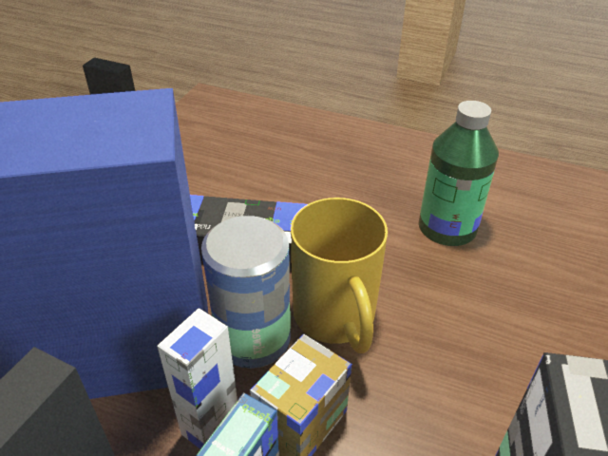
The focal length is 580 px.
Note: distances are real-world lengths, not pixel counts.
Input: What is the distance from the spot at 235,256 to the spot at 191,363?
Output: 90 millimeters
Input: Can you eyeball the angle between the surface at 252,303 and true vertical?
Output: 0°
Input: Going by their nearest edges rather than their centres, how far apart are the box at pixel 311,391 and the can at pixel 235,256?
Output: 29 millimeters
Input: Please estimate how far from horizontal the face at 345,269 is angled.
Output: 90°
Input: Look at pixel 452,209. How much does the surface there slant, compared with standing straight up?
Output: 0°
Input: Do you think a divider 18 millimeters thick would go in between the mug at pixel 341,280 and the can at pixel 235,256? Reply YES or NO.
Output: NO
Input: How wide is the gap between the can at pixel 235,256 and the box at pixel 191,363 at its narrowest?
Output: 33 millimeters
